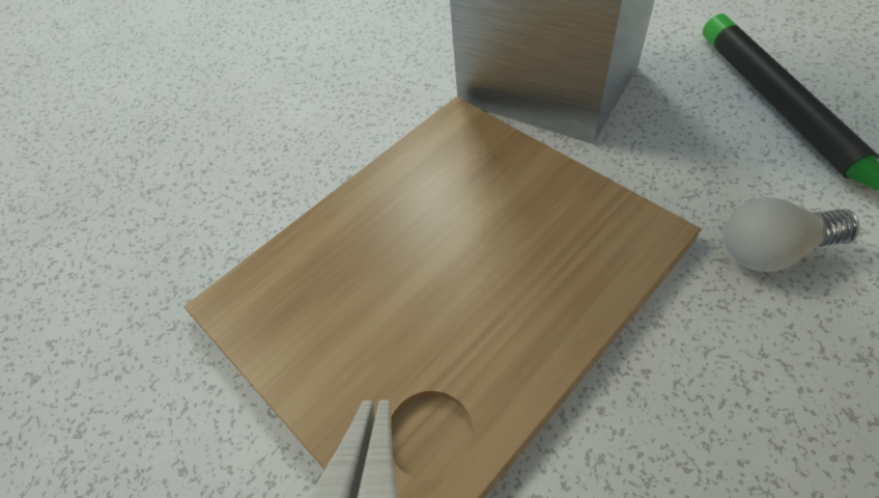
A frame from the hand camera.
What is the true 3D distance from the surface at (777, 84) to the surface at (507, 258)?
About 16.8 cm

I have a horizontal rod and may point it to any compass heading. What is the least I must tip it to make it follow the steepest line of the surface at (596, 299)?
About 0°

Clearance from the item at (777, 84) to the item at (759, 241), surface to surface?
About 3.2 cm

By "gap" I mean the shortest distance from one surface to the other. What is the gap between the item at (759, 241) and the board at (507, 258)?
About 0.8 cm

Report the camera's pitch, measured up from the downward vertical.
About 36°

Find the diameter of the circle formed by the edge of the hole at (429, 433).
About 3.0 cm

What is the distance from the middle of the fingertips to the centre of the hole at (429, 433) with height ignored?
About 2.1 cm

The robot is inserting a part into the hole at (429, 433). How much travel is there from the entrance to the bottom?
About 0.5 cm

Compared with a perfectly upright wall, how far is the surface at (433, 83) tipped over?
About 90°

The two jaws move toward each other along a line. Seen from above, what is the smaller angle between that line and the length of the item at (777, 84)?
About 78°

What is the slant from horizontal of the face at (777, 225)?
About 25°

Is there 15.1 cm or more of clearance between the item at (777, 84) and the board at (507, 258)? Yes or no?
No

